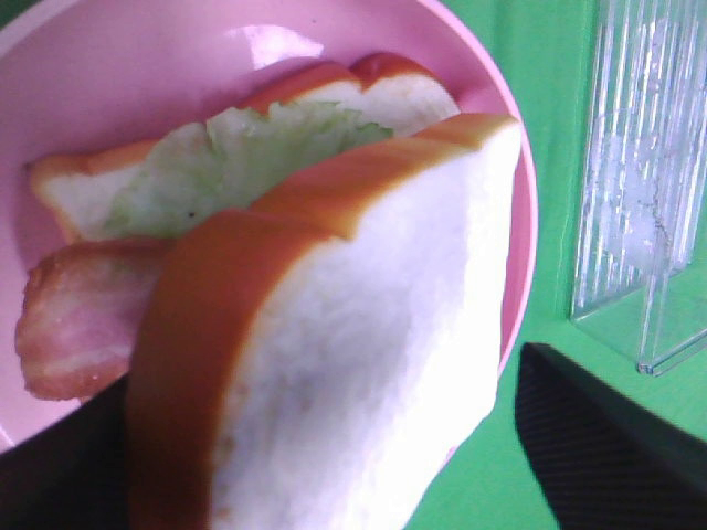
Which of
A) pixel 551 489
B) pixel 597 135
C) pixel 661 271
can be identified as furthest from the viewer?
pixel 597 135

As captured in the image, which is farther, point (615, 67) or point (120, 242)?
point (615, 67)

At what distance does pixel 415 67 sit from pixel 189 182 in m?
0.08

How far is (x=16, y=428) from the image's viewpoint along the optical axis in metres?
0.15

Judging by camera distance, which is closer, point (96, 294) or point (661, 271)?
point (96, 294)

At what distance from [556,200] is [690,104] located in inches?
4.52

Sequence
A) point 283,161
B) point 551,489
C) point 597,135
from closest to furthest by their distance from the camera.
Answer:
point 551,489, point 283,161, point 597,135

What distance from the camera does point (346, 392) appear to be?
111 mm

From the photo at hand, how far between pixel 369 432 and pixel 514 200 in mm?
125

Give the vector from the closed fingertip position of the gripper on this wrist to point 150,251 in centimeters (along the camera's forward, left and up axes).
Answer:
(1.6, 5.0, 2.9)

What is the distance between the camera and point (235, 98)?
0.17 metres

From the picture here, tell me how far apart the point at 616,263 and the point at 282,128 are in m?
0.23

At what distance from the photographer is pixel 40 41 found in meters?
0.12

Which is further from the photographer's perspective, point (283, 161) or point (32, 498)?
point (283, 161)

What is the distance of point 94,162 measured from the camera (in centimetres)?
13.9

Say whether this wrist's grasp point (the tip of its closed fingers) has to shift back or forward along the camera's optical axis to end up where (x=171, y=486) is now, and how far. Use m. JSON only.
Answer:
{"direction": "back", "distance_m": 0.036}

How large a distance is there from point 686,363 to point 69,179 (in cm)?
44.2

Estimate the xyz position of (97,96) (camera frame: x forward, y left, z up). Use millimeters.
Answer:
(142, 65, 37)

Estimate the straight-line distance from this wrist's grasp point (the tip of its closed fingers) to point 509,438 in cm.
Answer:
22.7

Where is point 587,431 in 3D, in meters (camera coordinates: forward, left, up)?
(0.087, -0.037, -0.030)

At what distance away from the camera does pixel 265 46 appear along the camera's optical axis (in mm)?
164

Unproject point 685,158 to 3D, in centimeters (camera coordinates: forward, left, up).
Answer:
(32.5, -19.7, 4.9)

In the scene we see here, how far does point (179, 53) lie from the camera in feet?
0.49

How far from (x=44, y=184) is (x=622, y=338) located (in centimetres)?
26.3

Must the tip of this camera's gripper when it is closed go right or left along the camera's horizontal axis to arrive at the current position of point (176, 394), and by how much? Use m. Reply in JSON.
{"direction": "left", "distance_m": 0.027}

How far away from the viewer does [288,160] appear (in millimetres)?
154

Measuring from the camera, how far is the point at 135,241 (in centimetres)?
13.6
